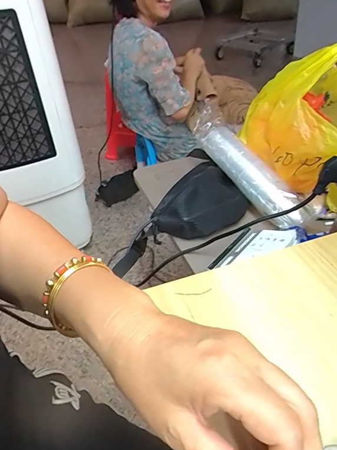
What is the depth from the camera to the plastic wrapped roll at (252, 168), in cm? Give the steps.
Opposite edges: (192, 108), (298, 225)
Real size across the line of sight: about 32.4 cm
Size in pixels = sqrt((298 - 192)^2 + (225 - 108)^2) = 158 px
Focal length: about 330 px
Depth = focal length * real size / size in pixels = 330 * 32.4 / 158 = 67.7 cm
